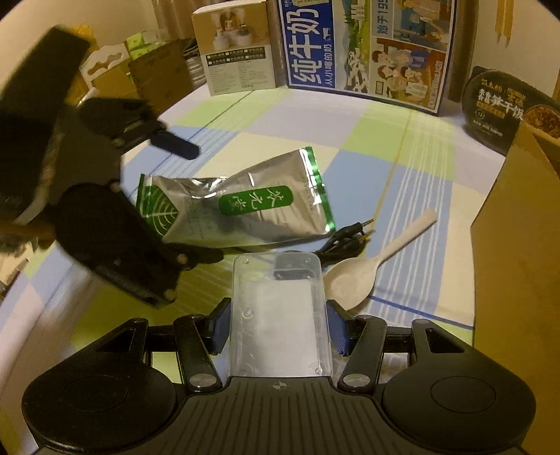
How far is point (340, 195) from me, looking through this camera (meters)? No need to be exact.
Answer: 0.26 metres
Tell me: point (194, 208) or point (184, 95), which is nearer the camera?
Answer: point (194, 208)
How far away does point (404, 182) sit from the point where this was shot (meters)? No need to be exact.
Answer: 0.26 metres
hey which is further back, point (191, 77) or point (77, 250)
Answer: point (191, 77)
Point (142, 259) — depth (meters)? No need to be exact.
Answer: 0.14 metres
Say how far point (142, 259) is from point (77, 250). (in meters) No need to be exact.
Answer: 0.04 metres
